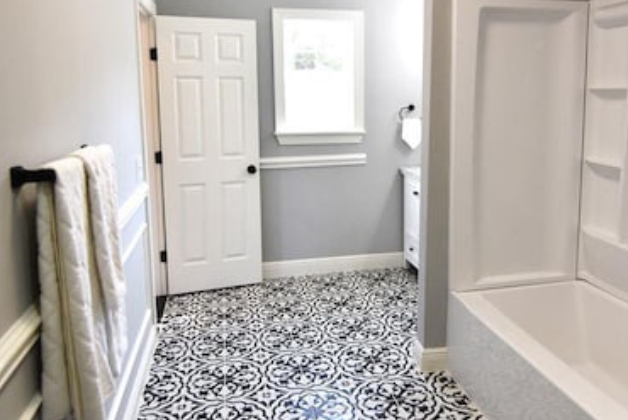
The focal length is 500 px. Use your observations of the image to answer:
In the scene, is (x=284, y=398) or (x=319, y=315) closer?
(x=284, y=398)

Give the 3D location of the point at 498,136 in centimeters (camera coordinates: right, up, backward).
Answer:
(94, 37, -247)

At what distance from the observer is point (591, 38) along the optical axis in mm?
2355

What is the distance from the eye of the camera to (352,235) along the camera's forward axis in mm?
4100

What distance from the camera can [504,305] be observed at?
2.52m

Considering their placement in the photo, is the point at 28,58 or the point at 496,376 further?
the point at 496,376

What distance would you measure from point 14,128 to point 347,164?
2.92 meters

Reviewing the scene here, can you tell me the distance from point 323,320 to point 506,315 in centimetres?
123

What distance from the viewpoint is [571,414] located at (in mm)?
1722

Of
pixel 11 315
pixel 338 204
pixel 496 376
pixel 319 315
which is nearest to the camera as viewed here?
pixel 11 315

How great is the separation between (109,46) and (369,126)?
86.4 inches

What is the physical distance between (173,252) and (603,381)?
2802 millimetres

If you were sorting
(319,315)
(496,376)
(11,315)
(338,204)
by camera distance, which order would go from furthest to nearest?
1. (338,204)
2. (319,315)
3. (496,376)
4. (11,315)

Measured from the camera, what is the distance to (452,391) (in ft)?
8.33

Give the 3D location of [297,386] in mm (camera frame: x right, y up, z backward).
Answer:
(-69, -875, -2635)

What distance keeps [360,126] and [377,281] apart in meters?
1.20

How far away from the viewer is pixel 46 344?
1.29 m

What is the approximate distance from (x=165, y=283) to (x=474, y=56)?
2696 mm

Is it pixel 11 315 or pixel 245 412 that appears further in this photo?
pixel 245 412

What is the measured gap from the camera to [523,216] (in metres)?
2.57

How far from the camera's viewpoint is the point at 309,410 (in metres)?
2.45

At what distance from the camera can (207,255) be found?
12.6ft

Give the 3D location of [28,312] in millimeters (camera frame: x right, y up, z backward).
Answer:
(-678, -237, -1296)
